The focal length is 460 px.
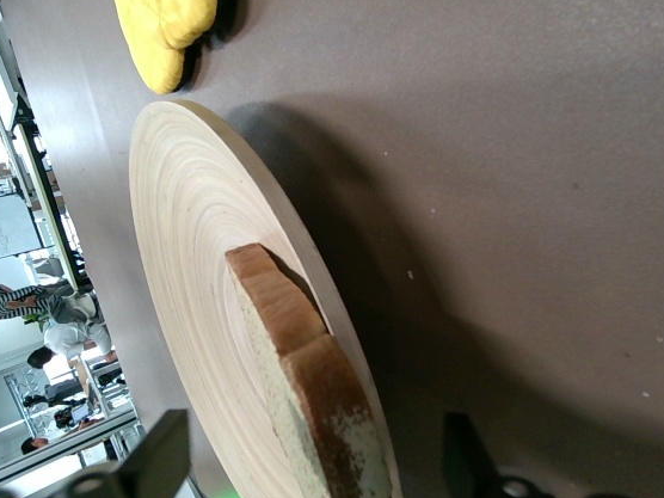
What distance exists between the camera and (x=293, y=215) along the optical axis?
0.161m

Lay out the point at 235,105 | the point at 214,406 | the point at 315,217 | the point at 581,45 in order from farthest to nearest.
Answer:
the point at 214,406 > the point at 235,105 > the point at 315,217 > the point at 581,45

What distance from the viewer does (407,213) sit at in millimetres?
169

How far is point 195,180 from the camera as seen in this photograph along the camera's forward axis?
0.272 metres

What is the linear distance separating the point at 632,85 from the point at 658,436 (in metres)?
0.088

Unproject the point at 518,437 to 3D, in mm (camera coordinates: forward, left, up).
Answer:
(155, -64, -65)

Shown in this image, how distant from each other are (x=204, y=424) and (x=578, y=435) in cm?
32.0

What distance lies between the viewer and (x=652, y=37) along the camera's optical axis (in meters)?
0.093

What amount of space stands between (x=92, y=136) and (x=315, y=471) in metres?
0.640

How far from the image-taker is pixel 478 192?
14.1cm

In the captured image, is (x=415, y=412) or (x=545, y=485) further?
(x=415, y=412)

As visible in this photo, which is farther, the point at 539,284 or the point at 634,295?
the point at 539,284

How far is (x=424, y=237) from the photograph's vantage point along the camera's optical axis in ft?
0.543

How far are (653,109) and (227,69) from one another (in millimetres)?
214

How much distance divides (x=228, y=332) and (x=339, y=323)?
8.21 inches

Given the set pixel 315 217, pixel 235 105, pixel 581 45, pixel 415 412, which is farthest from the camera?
pixel 235 105

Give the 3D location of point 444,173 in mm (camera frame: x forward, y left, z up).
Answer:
(150, -37, 25)

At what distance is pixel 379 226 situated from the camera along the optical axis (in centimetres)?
18.5

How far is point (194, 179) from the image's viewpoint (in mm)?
272

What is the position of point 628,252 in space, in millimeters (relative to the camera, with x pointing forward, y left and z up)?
(109, -72, -1)

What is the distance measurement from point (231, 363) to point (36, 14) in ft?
2.273

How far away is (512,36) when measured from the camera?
0.387 feet

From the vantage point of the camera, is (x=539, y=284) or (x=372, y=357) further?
(x=372, y=357)
